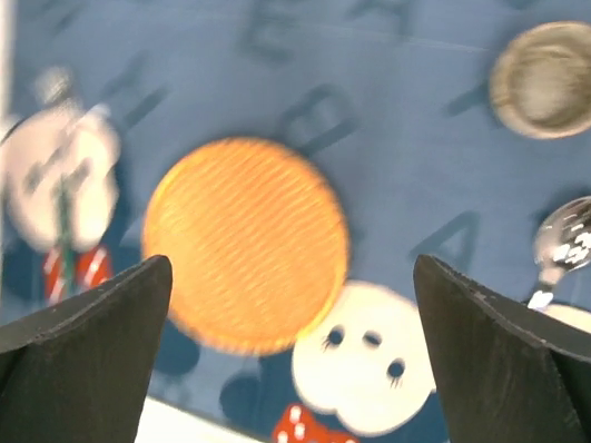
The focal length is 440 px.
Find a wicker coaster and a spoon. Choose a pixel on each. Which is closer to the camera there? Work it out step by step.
Wicker coaster: pixel (247, 222), depth ≈ 37.4 cm
Spoon: pixel (573, 236), depth ≈ 30.5 cm
Depths: 30.5 < 37.4
Closer to the camera: spoon
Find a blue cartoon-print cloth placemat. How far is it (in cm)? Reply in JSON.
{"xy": [355, 66], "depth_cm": 34.1}
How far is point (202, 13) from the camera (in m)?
0.367
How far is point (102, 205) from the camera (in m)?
0.414
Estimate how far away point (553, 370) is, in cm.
6.9
